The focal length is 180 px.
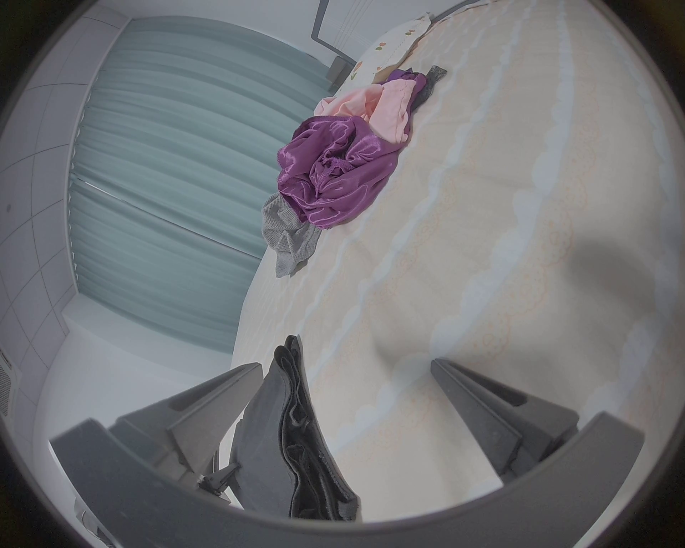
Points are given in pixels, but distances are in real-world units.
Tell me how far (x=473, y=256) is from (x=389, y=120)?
0.679 ft

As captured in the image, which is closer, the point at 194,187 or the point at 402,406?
the point at 402,406

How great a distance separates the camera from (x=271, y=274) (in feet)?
2.135

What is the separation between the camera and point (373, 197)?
0.201 meters

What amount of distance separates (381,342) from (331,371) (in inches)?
2.65

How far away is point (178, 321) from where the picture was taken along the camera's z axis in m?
1.710

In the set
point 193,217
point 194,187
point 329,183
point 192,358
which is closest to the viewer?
point 329,183

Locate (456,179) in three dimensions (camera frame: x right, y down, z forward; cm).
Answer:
(8.3, -6.9, 11.2)

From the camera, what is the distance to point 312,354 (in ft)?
0.650

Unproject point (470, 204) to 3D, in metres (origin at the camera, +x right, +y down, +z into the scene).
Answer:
(0.081, -0.044, 0.098)

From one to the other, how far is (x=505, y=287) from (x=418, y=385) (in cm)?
6.8

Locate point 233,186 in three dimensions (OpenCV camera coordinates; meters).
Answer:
(-0.868, -0.709, 1.258)

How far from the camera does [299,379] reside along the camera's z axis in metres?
0.178

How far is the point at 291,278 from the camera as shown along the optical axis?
1.234 ft

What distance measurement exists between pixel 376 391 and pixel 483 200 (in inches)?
5.52

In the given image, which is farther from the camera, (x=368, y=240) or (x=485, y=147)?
(x=368, y=240)

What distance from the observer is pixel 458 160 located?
0.375 ft

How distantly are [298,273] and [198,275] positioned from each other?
1802mm

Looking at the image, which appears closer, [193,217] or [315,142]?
[315,142]

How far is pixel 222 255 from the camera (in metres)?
1.527

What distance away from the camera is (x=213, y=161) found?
3.619ft

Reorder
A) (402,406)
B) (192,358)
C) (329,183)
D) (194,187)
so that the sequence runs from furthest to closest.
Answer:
(192,358) > (194,187) > (329,183) > (402,406)

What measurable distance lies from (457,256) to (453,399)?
0.076 m
